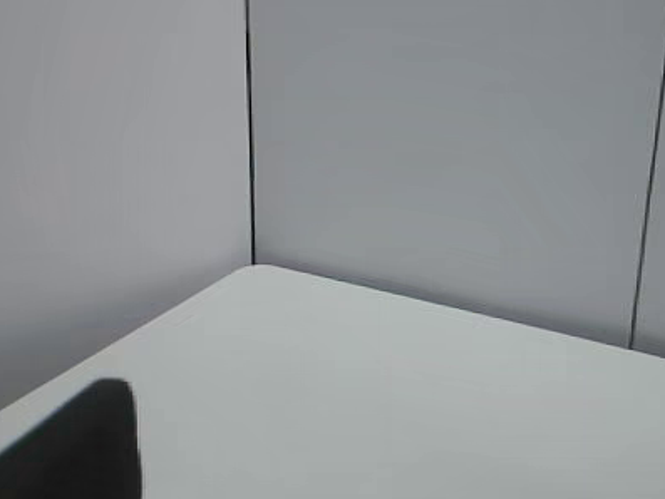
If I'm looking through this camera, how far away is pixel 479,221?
I'd say 0.707 m.
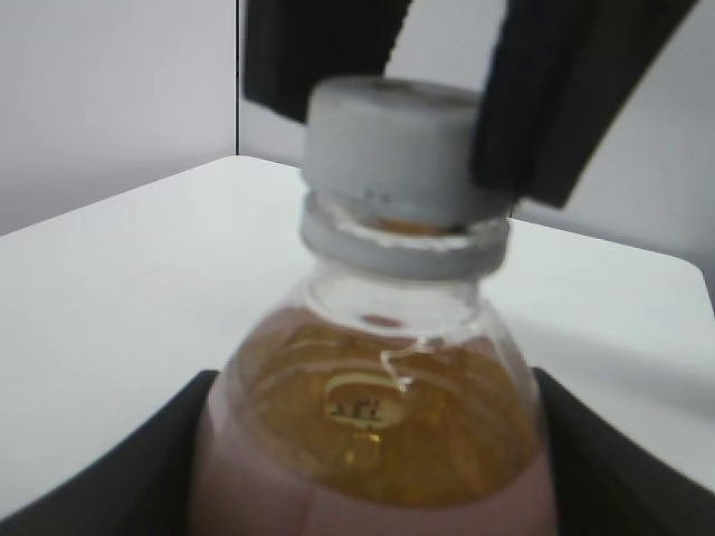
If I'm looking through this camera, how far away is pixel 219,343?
I'd say 0.364 m.
